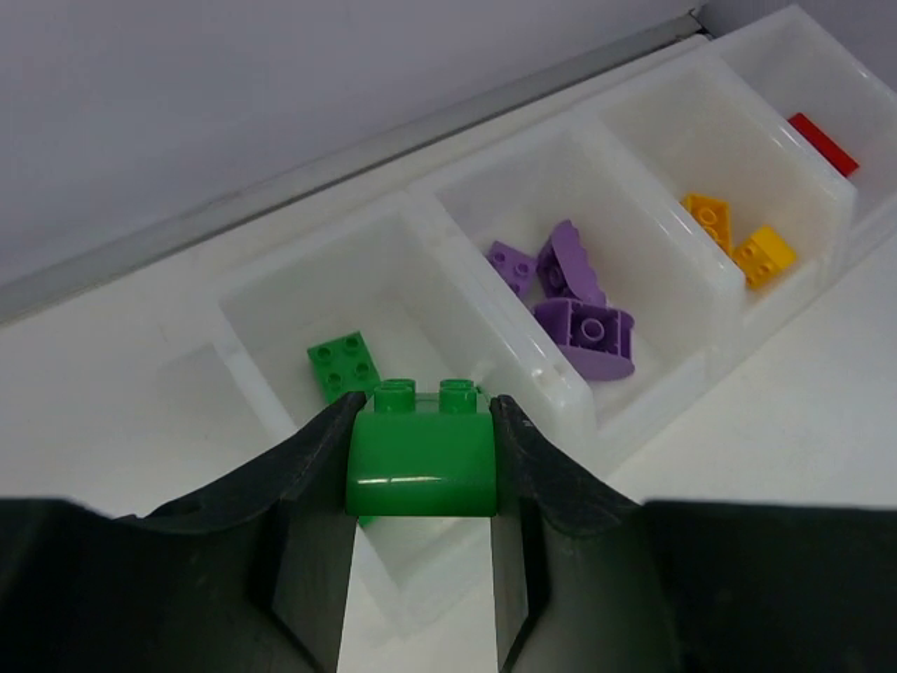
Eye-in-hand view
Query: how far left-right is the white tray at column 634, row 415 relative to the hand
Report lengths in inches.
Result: right: 4.2 in
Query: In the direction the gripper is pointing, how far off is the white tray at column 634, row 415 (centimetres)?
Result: 7.3 cm
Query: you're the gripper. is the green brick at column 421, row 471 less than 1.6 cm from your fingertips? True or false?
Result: false
